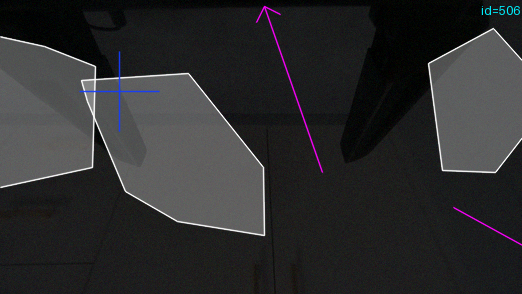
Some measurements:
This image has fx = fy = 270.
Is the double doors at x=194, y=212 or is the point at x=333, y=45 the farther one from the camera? point at x=333, y=45
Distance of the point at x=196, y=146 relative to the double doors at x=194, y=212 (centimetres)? 22.7
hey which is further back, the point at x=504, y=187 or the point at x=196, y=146 point at x=196, y=146
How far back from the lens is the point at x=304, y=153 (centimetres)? 81.5
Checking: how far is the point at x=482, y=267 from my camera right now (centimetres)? 54.3
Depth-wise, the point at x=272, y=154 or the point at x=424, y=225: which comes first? point at x=424, y=225
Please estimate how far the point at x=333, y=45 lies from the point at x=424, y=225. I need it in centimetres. 55.4
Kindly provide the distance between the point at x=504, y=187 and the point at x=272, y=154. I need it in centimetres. 54.0
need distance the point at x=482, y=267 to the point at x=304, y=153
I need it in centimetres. 48.6
